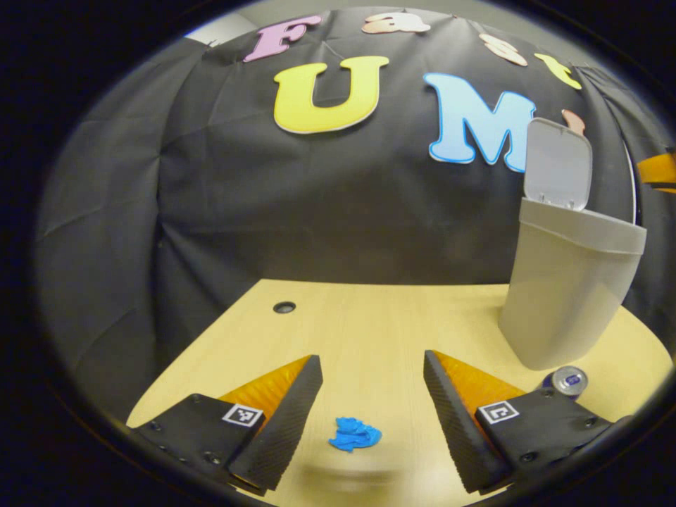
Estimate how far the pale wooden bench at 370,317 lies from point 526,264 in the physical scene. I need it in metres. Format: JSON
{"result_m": 0.349}
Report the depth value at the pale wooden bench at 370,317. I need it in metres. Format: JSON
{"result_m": 0.472}
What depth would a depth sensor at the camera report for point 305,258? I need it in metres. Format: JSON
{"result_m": 0.641}
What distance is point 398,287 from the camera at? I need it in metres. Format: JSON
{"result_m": 0.599}
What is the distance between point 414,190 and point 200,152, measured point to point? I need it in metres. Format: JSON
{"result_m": 0.721}
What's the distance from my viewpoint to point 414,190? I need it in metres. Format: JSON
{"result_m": 0.528}
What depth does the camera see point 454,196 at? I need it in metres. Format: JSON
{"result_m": 0.510}
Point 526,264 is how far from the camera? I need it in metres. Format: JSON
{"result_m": 0.306}
